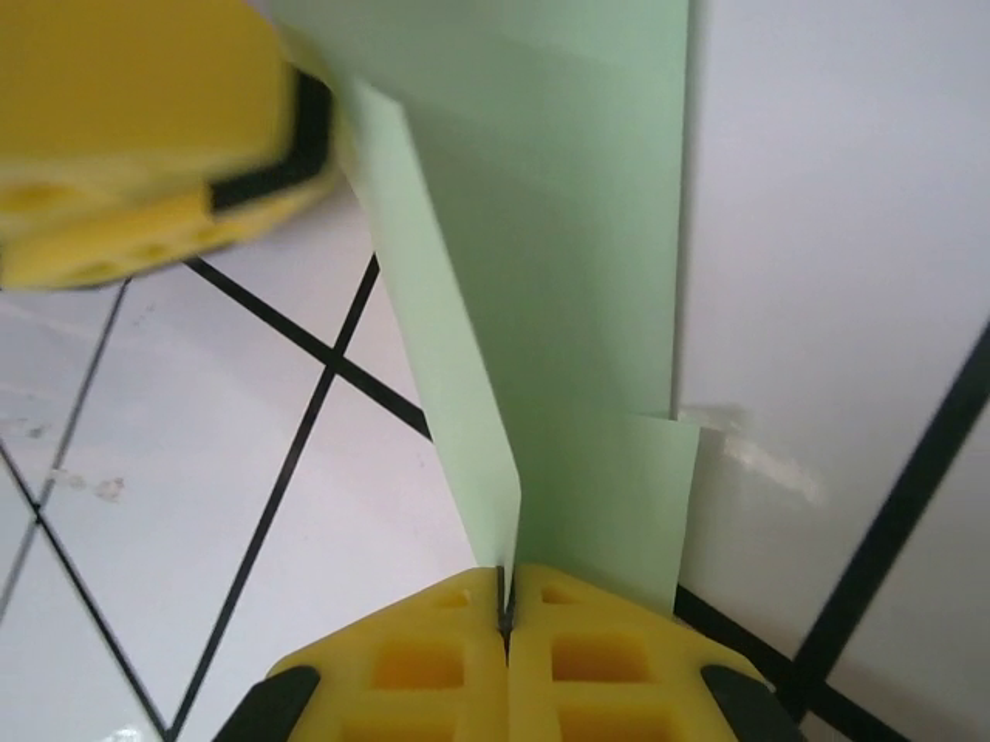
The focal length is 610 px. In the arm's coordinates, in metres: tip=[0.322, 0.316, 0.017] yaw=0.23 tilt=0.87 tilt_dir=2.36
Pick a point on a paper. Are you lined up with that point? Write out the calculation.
Paper: at (573, 232)
Going straight down, the gripper lands at: (527, 598)
Offset right in the picture ~ 0.015 m
Offset up in the picture ~ 0.057 m
Picture right, in the arm's axes = (cos(yaw), sin(yaw)) = (cos(0.23), sin(0.23)) = (0.974, 0.228)
Picture up, in the arm's axes = (-sin(yaw), cos(yaw)) = (-0.228, 0.974)
Move = offset right * picture right + offset up * picture up = 0.015 * (0.974, 0.228) + 0.057 * (-0.228, 0.974) = (0.002, 0.059) m
Goal = tip + move = (0.322, 0.316) + (0.002, 0.059) = (0.324, 0.375) m
Length of the move = sqrt(0.002**2 + 0.059**2) = 0.059 m
Lined up (within 0.02 m)? 0.059 >= 0.02, so no
